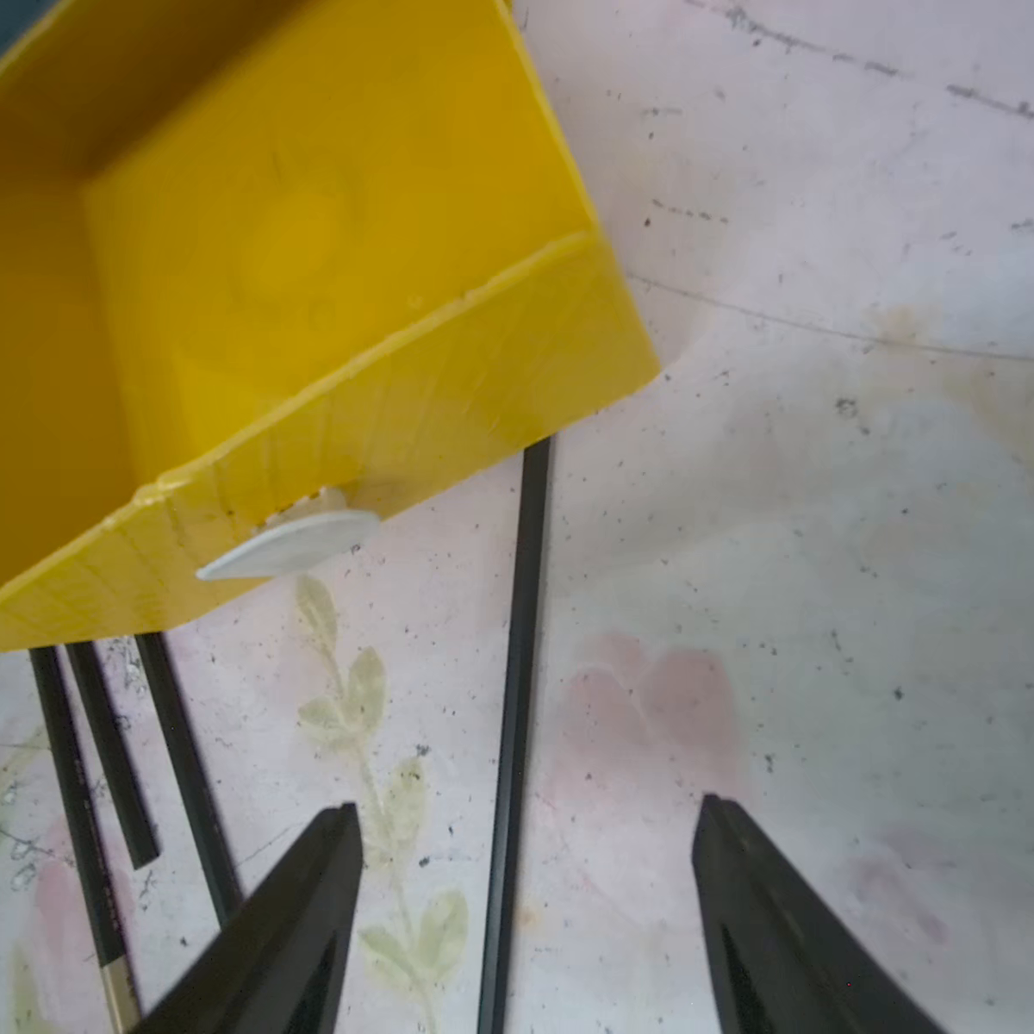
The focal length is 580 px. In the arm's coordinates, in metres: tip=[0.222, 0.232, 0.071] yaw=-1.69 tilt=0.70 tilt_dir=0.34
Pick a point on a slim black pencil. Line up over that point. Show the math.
Slim black pencil: at (84, 658)
Going straight down, the gripper lands at: (606, 747)
Gap right in the image ≈ -0.201 m
Gap up in the image ≈ 0.013 m
Image right, in the arm's axes = (cos(yaw), sin(yaw)) = (cos(-1.69), sin(-1.69)) = (-0.119, -0.993)
Image up, in the arm's axes = (-sin(yaw), cos(yaw)) = (0.993, -0.119)
Move = gap right × image right + gap up × image up = -0.201 × (-0.119, -0.993) + 0.013 × (0.993, -0.119) = (0.037, 0.198) m
Goal = tip + move = (0.222, 0.232) + (0.037, 0.198) = (0.259, 0.430) m
Distance to move = √(0.037² + 0.198²) = 0.201 m
Lined up to begin with (within 0.02 m)? 0.201 ≥ 0.02, so no
